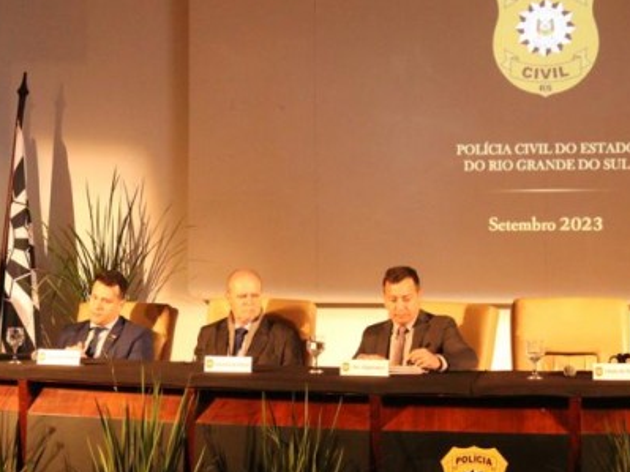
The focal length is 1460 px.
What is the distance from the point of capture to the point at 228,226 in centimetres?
728

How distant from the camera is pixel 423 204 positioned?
23.5 feet

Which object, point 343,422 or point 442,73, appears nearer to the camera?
point 343,422

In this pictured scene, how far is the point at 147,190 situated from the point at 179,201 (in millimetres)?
176

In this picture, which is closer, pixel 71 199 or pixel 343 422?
pixel 343 422

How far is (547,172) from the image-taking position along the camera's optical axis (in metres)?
7.11

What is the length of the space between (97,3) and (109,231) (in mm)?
1184

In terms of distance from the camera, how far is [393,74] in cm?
720

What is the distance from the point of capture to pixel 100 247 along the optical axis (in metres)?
7.39

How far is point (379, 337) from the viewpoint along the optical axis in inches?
232

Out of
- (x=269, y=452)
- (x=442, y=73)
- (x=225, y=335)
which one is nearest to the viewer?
(x=269, y=452)

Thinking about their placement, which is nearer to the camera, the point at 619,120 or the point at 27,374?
the point at 27,374

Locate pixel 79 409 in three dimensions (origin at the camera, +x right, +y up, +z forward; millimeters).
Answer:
(-771, -571, 4769)

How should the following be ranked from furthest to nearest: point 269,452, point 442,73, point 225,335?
point 442,73 > point 225,335 > point 269,452

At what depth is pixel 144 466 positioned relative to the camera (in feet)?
13.8

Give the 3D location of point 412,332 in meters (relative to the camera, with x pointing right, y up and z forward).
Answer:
(0.38, -0.38, 5.82)

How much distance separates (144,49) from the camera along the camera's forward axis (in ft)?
24.7

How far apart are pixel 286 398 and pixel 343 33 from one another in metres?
3.07

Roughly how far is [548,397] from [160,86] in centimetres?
363

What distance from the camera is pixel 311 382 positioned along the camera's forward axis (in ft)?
14.8

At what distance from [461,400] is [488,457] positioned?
20 centimetres

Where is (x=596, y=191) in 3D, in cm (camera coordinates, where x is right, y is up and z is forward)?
(133, 21, 708)

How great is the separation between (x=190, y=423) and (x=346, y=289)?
270cm
